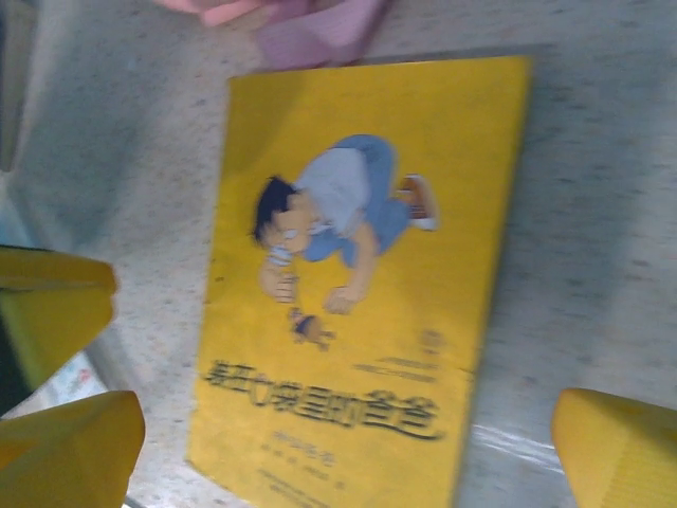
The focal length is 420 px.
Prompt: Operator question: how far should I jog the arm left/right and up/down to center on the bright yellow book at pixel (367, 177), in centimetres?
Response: 1.0 centimeters to the right, 2.6 centimeters up

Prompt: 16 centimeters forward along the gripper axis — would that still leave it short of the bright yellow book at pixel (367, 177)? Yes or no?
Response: no

